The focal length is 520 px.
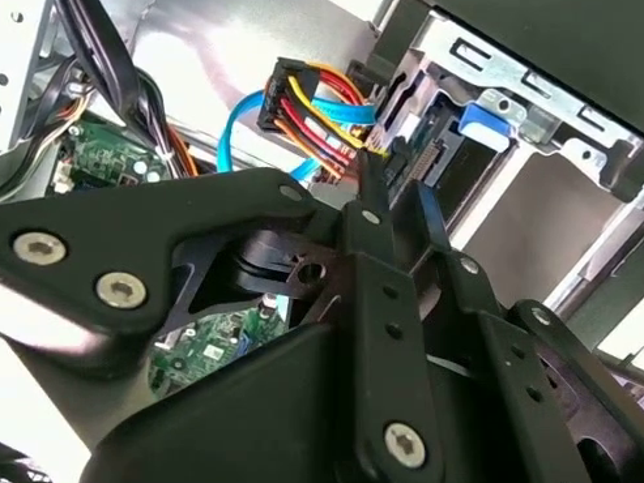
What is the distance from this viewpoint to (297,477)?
0.06 meters

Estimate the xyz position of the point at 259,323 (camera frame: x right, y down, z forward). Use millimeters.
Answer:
(-46, 60, 385)

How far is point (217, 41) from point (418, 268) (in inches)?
9.18

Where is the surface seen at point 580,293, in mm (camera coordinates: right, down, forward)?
(95, 19, 185)

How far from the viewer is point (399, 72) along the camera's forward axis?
0.24 meters

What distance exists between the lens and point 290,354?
3.16 inches

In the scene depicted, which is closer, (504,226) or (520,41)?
(520,41)

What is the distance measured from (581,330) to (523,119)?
8.3 centimetres

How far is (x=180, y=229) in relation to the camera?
85 millimetres

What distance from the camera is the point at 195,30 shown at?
0.30 metres

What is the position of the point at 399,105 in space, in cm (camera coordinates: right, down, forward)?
(3.2, -5.7, 21.3)

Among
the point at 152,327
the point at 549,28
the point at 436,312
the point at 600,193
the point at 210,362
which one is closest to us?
the point at 152,327

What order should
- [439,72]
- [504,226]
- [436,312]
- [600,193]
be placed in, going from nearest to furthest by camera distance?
[436,312] → [439,72] → [600,193] → [504,226]

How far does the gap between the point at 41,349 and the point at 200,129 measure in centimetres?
28.0

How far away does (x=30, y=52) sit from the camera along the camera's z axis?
0.510 feet

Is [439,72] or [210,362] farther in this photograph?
[210,362]

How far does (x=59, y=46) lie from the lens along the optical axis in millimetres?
247

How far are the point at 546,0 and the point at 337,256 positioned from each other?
95mm

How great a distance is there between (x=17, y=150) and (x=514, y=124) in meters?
0.30

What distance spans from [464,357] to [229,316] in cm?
30.1

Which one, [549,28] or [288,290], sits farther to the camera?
[549,28]

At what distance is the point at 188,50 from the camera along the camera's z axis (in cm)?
31.0

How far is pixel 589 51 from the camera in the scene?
0.14m
